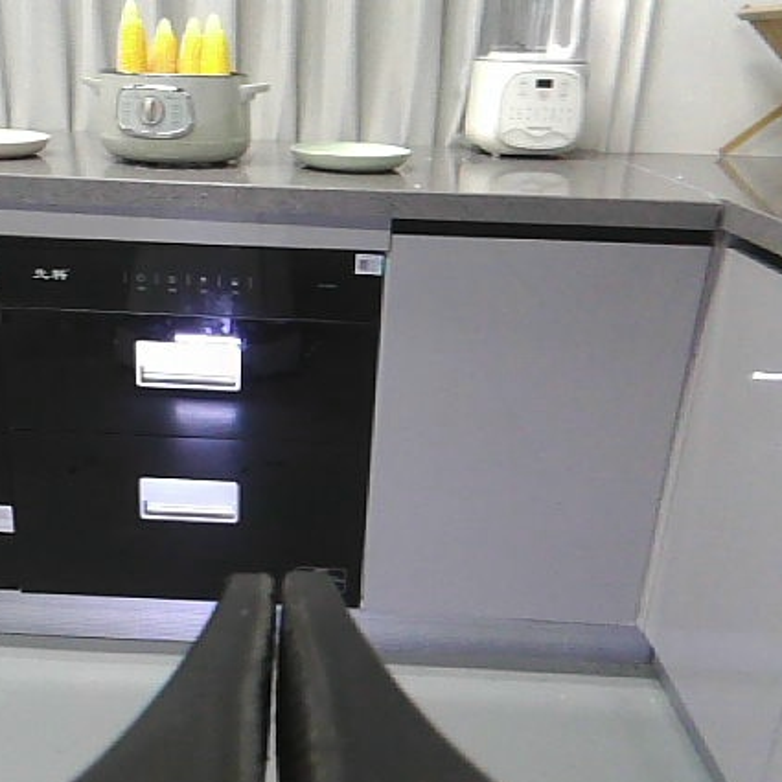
Q1. Which direction, right or left, would a robot push the corn at pixel (164, 46) to get it to the white kitchen appliance at pixel (525, 109)?
A1. Right.

Q2. What 3D move in camera directions (left/right, up/down, forward/back) takes the pot at pixel (153, 118) to the position of the white kitchen appliance at pixel (525, 109)?
A2. Right: 0.625m, up: 0.104m, forward: 0.273m.

Q3. Is the pot at pixel (153, 118) wider than 0.31m across?
A3. Nope.

